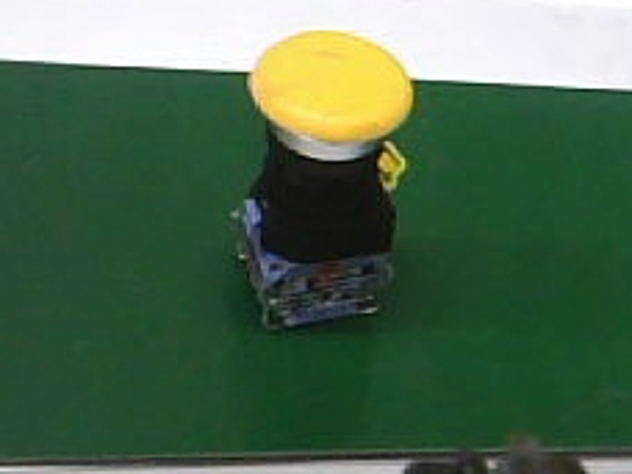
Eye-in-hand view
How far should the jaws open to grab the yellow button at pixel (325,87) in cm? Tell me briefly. Probably around 3.7 centimetres.
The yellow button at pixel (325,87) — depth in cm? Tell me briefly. 31.1 centimetres.
